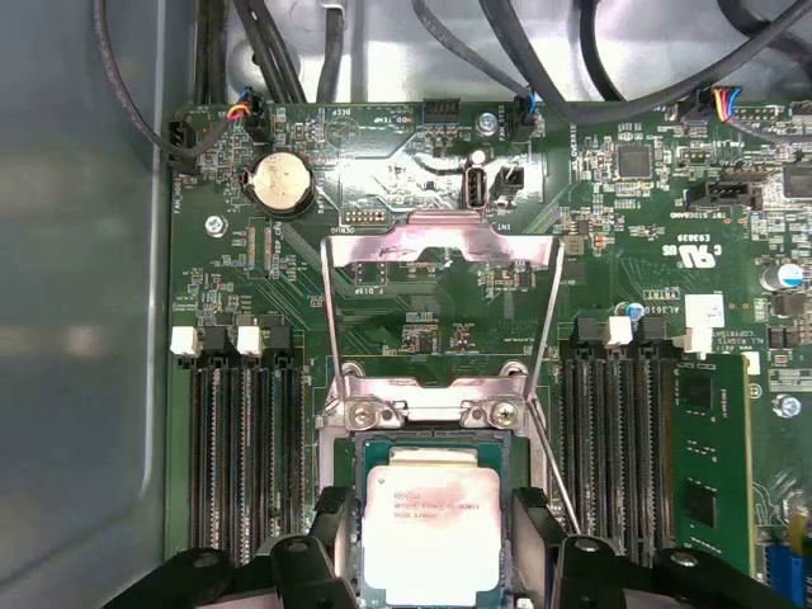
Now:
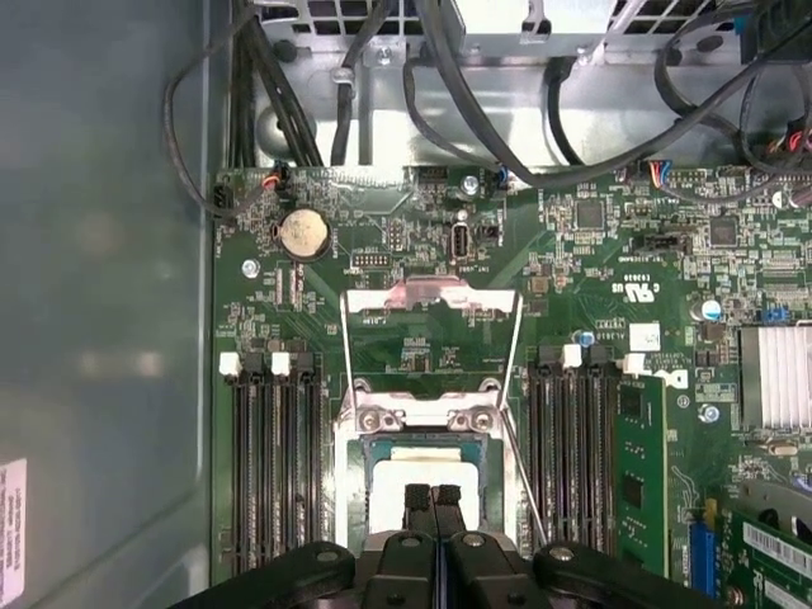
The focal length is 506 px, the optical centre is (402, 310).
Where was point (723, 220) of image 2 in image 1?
[800, 167]
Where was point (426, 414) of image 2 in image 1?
[434, 406]
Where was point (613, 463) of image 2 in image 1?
[670, 468]
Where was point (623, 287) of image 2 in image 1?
[677, 249]
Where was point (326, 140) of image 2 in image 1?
[312, 78]
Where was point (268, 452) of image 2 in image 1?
[235, 454]
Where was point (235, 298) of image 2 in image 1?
[196, 263]
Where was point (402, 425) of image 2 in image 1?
[404, 420]
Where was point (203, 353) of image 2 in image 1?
[155, 330]
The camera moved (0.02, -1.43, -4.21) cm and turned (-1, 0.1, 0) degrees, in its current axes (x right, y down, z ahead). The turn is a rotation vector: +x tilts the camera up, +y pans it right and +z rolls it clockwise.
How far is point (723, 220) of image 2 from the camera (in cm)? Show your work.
In image 1: (800, 167)
Lens distortion: small
Without the rotation = (800, 167) rotated by (1, -0.1, 0) degrees = (801, 158)
Parallax in x = 801 − 723 = 78 px
Pixels from centre = 801 − 402 = 399 px
Depth = (focal length × move right − pixels from centre × move ahead) / parallax = (506 × 0.02 − 399 × (-4.21)) / 78 = (10.12 − (-1679.79)) / 78 = 1689.91 / 78 = 21.7 cm
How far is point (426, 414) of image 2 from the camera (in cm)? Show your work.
In image 1: (434, 406)
Lens distortion: small
Without the rotation = (434, 406) rotated by (1, -0.1, 0) degrees = (433, 397)
Parallax in y = 397 − 414 = -17 px
Pixels from centre = 397 − 310 = 87 px
Depth = (focal length × move down − pixels from centre × move ahead) / parallax = (506 × (-1.43) − 87 × (-4.21)) / (-17) = (-723.58 − (-366.27)) / (-17) = -357.31 / (-17) = 21.0 cm
